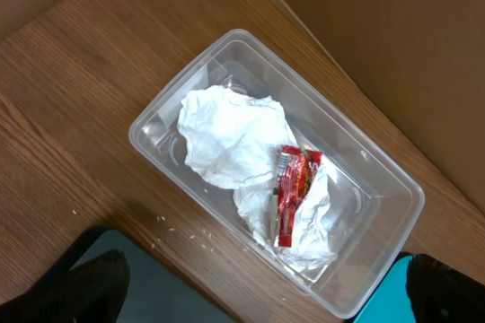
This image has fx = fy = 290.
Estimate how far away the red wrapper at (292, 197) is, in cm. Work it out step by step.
Physical size ≈ 13.2 cm
Opposite edges: (283, 246), (301, 149)
Apparent size = √((301 - 283)² + (246 - 149)²) = 99 px
Depth = focal length · physical size / apparent size = 290 · 13.2 / 99 = 38.7 cm
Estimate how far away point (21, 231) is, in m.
0.352
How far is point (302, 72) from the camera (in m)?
0.472
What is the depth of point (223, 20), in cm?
45.6
